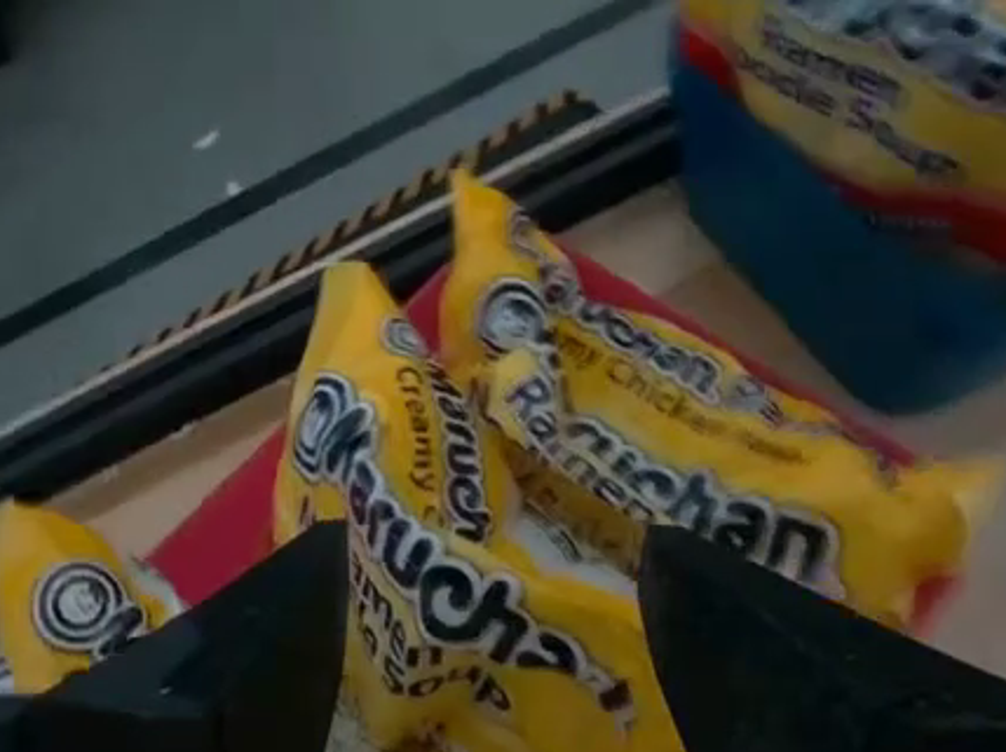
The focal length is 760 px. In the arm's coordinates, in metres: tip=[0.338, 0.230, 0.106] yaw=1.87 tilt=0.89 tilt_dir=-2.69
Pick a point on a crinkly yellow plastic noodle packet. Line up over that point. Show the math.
Crinkly yellow plastic noodle packet: pixel (517, 657)
Where the gripper would land: (513, 593)
Offset right in the image ≈ 0.000 m
Offset up in the image ≈ -0.008 m
Image right, in the arm's axes = (cos(yaw), sin(yaw)) = (cos(1.87), sin(1.87)) = (-0.295, 0.956)
Image up, in the arm's axes = (-sin(yaw), cos(yaw)) = (-0.956, -0.295)
Move = offset right * image right + offset up * image up = 0.000 * (-0.295, 0.956) + (-0.008) * (-0.956, -0.295) = (0.008, 0.002) m
New position = tip + move = (0.338, 0.230) + (0.008, 0.002) = (0.346, 0.232) m
Distance to move = sqrt(0.008^2 + 0.002^2) = 0.008 m
Lined up before moving (within 0.02 m)? 0.008 < 0.02, so yes
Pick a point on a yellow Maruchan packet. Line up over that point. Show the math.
Yellow Maruchan packet: pixel (653, 436)
Where the gripper would land: (513, 593)
Offset right in the image ≈ 0.028 m
Offset up in the image ≈ 0.032 m
Image right, in the arm's axes = (cos(yaw), sin(yaw)) = (cos(1.87), sin(1.87)) = (-0.295, 0.956)
Image up, in the arm's axes = (-sin(yaw), cos(yaw)) = (-0.956, -0.295)
Move = offset right * image right + offset up * image up = 0.028 * (-0.295, 0.956) + 0.032 * (-0.956, -0.295) = (-0.039, 0.017) m
New position = tip + move = (0.338, 0.230) + (-0.039, 0.017) = (0.299, 0.247) m
Distance to move = sqrt((-0.039)^2 + 0.017^2) = 0.043 m
Lined up before moving (within 0.02 m)? 0.043 >= 0.02, so no
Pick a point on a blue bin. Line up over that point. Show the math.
Blue bin: pixel (920, 326)
Where the gripper would land: (513, 593)
Offset right in the image ≈ 0.096 m
Offset up in the image ≈ 0.072 m
Image right, in the arm's axes = (cos(yaw), sin(yaw)) = (cos(1.87), sin(1.87)) = (-0.295, 0.956)
Image up, in the arm's axes = (-sin(yaw), cos(yaw)) = (-0.956, -0.295)
Move = offset right * image right + offset up * image up = 0.096 * (-0.295, 0.956) + 0.072 * (-0.956, -0.295) = (-0.097, 0.071) m
New position = tip + move = (0.338, 0.230) + (-0.097, 0.071) = (0.241, 0.301) m
Distance to move = sqrt((-0.097)^2 + 0.071^2) = 0.120 m
Lined up before moving (within 0.02 m)? 0.120 >= 0.02, so no
